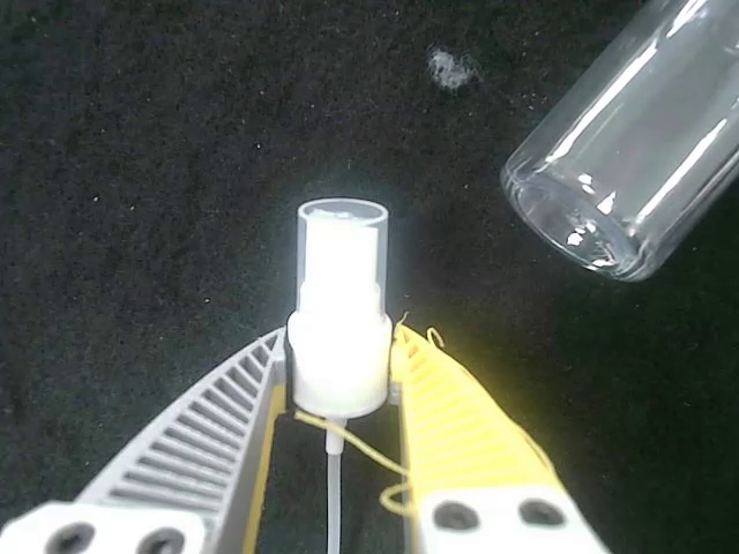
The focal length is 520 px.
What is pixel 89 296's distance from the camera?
0.153 m

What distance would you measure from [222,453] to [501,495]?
0.046 m

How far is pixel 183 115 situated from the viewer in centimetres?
15.4

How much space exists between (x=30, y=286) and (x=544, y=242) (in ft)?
0.487

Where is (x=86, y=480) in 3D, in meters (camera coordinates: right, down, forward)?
(-0.078, 0.060, 0.152)

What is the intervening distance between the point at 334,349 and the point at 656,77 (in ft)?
0.298

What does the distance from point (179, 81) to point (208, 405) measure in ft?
0.328

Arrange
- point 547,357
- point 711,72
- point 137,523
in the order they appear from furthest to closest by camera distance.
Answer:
point 547,357, point 711,72, point 137,523

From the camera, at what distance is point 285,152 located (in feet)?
0.496

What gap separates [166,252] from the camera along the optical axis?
6.00 inches

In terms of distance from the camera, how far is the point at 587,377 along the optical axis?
0.143 meters

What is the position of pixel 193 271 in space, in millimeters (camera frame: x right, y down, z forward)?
(-47, 0, 152)

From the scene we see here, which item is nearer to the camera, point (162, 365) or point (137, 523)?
point (137, 523)

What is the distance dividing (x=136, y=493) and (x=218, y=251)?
0.268 ft

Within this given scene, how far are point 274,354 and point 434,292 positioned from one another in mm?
52

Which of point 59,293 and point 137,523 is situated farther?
point 59,293

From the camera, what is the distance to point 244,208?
151mm

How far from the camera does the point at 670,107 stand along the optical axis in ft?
0.364

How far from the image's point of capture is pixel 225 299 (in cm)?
15.1

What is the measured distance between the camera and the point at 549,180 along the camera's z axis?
12.0cm

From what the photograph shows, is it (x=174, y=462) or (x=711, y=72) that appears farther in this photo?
(x=711, y=72)

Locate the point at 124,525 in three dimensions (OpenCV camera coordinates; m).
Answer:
(-0.030, 0.033, 0.069)

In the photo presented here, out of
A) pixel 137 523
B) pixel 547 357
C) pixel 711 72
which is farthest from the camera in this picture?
pixel 547 357
